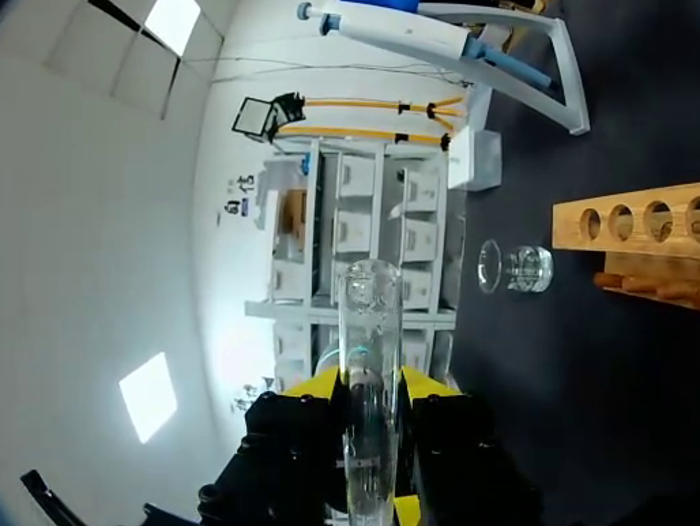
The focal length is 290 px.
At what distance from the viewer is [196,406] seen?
7.993ft

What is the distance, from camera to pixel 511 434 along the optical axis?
12.64 inches

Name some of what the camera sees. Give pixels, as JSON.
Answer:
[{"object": "small glass beaker", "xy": [515, 267]}, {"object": "rack", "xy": [693, 226]}, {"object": "test tube", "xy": [371, 410]}]

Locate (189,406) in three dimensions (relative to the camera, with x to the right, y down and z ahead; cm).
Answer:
(-165.1, 143.4, 232.0)

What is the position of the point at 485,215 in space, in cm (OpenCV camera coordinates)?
(26.4, -9.3, 51.5)

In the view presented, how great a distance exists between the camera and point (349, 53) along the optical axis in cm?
209.7

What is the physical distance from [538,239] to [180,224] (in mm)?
2623

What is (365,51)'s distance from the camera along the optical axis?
2.082 metres

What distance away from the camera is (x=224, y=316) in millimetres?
2501

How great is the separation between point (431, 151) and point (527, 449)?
2019 millimetres

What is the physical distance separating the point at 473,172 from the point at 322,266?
6.185 ft

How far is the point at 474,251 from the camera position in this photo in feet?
1.865

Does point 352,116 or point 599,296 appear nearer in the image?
point 599,296

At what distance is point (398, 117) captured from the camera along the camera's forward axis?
211.5 centimetres

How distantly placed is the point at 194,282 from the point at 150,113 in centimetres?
159.3

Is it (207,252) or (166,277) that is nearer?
(166,277)

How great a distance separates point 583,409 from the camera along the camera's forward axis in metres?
0.190

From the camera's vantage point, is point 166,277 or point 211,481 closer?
point 166,277
